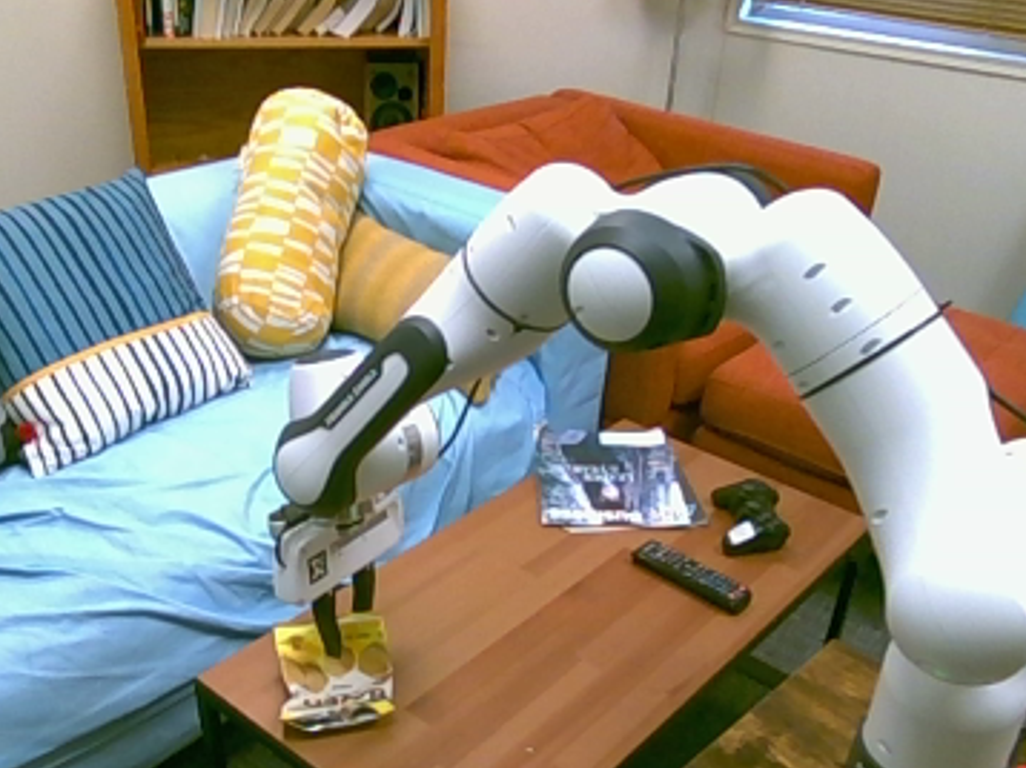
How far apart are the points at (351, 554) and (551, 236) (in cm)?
49.3
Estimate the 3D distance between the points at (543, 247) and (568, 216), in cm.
3.2
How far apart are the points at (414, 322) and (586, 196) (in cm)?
17.9
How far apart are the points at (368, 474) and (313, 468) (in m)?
0.054
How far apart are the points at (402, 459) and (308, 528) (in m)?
0.158
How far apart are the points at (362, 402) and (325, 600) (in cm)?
31.3
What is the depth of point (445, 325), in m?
0.966
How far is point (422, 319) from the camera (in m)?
0.971
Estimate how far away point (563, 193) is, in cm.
88.4
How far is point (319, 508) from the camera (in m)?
1.088
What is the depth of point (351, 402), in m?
1.025
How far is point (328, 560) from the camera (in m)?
1.241
